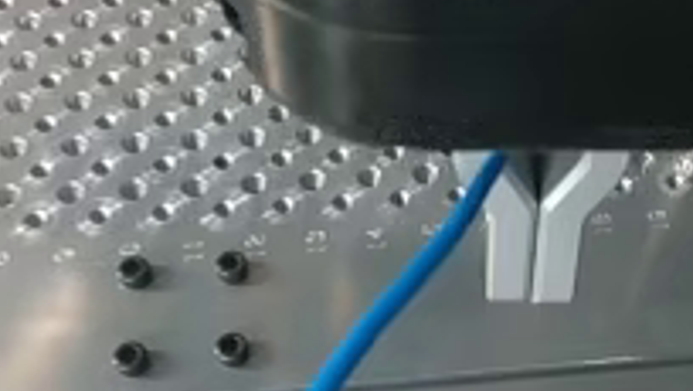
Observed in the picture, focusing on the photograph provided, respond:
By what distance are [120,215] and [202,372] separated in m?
0.066

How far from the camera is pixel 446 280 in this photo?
33.9 centimetres

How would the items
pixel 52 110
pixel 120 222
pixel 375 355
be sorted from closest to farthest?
pixel 375 355 < pixel 120 222 < pixel 52 110

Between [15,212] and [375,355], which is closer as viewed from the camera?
[375,355]

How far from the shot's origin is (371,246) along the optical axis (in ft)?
1.137

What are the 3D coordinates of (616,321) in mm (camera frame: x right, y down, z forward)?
(88, 41, 329)

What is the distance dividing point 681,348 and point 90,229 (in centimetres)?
19.7

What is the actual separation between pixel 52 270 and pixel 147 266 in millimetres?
31

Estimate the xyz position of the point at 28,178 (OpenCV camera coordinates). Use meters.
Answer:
(-0.106, -0.005, 0.363)

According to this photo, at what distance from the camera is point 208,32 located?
0.402m

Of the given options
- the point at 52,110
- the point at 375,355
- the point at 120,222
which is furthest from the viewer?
the point at 52,110

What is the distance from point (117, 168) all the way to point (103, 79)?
4.3 centimetres

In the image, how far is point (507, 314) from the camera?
331 millimetres

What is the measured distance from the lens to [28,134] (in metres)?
0.374

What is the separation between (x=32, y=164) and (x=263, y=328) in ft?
0.335

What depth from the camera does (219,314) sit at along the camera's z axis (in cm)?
33.2

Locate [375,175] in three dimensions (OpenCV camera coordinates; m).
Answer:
(0.010, -0.007, 0.365)

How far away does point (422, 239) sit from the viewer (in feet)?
1.144

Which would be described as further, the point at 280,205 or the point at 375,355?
the point at 280,205

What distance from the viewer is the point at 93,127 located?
0.376 meters

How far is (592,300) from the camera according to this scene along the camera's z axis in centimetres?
33.4

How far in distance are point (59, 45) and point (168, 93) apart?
4.7 centimetres
